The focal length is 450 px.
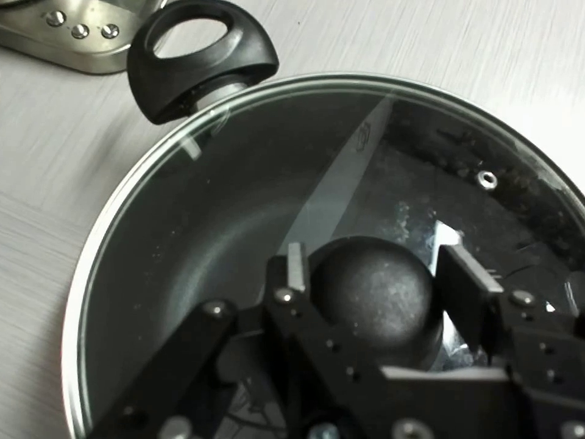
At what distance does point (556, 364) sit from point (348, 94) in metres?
0.176

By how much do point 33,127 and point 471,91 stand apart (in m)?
0.358

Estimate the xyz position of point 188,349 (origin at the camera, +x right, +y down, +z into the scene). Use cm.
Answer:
(-2.3, 2.9, 10.0)

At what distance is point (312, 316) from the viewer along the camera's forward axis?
0.114 m

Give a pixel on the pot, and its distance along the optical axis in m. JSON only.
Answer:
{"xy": [203, 58], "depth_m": 0.240}

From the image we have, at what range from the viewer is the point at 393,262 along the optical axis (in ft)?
0.533

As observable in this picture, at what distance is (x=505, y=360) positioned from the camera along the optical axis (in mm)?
104

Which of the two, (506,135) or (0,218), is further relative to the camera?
(0,218)

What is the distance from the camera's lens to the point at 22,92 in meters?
0.372

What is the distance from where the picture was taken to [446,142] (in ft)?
0.777

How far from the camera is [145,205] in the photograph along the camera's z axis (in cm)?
21.2

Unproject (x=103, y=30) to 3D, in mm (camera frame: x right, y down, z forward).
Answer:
(-153, -153, 361)

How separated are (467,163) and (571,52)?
231 millimetres

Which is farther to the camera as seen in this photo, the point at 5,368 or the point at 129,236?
the point at 5,368

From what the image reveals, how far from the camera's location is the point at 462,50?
1.252ft

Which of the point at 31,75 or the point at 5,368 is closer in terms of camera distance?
the point at 5,368

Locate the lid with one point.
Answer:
(240, 201)

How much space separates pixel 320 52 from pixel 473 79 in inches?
5.06

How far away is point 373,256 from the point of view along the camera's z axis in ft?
0.536
